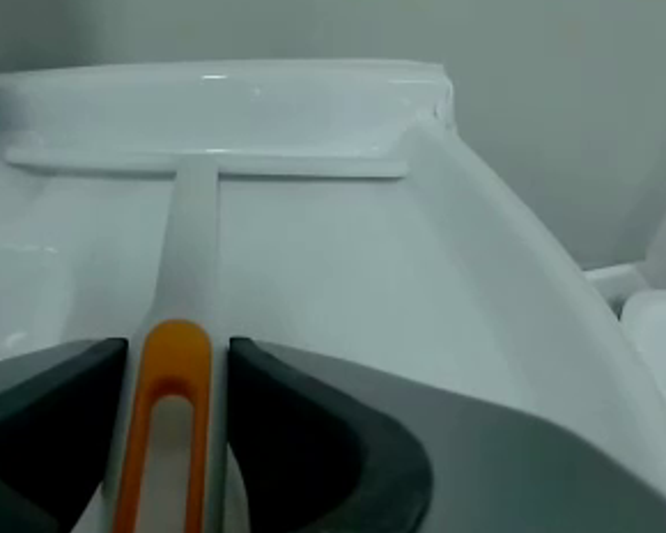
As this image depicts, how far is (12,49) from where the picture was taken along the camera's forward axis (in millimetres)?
199

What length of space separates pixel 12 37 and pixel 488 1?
50.1cm

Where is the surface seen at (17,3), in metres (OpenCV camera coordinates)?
(-0.284, -0.247, 0.170)

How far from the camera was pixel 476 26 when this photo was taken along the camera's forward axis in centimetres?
32.3

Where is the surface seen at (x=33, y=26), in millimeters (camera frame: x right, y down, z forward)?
(-276, -228, 193)

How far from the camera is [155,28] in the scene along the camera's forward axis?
0.788 feet

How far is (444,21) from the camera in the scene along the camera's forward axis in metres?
0.311

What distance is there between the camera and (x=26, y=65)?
0.216 meters

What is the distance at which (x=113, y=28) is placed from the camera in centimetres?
22.6

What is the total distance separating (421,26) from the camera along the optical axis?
1.014 feet

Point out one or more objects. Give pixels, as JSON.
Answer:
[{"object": "squeegee", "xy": [184, 249]}]

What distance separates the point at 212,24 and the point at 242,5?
33 mm

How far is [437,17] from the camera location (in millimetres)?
306
